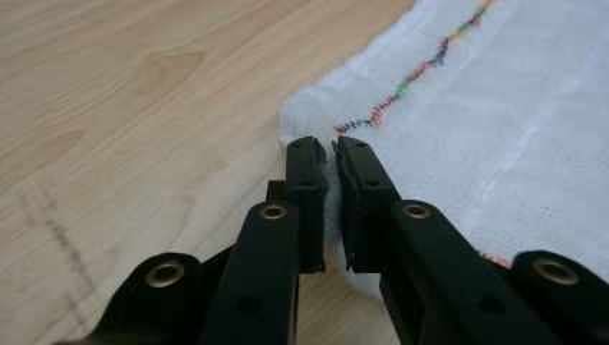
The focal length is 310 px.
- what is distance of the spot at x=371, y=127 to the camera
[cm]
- Around 13.2 cm.
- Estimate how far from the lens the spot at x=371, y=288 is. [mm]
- The spot at x=371, y=288 sits about 111 mm away.
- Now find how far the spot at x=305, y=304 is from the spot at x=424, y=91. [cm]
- About 10.8 cm.
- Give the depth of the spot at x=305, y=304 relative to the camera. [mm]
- That's 112 mm.
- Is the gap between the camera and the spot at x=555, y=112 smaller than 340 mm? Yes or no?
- Yes
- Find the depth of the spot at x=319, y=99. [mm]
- It's roughly 132 mm from the lens.
